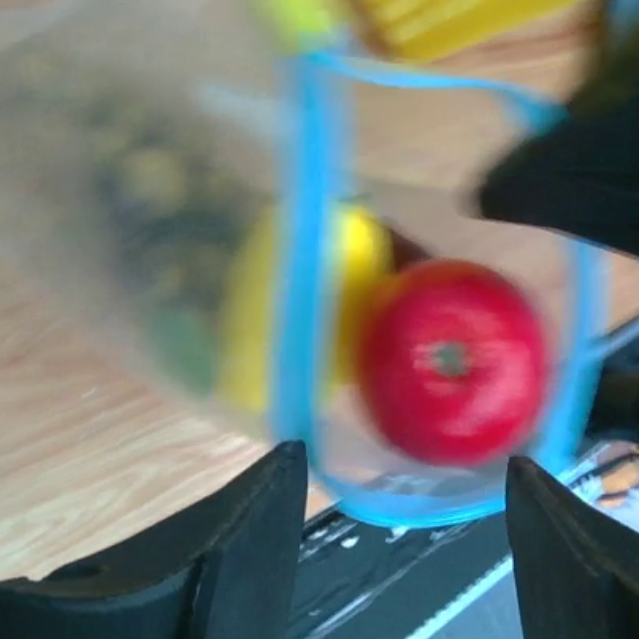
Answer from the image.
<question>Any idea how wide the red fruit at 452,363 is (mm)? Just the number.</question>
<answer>70</answer>
